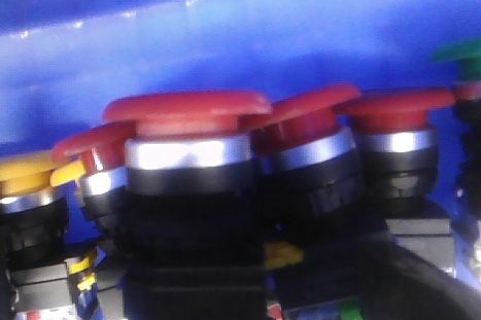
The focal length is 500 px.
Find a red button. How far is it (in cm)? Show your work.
Pixel: (186, 113)
Edge pixels: (103, 118), (270, 110)
Span in the image = √((270 - 103)² + (118 - 110)²) = 167 px
Physical span ≈ 3.8 cm
Distance from the camera = focal length · physical span / span in the image = 500 · 3.8 / 167 = 11.4 cm
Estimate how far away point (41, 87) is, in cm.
19.7
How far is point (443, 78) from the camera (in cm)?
17.2
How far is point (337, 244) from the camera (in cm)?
12.8
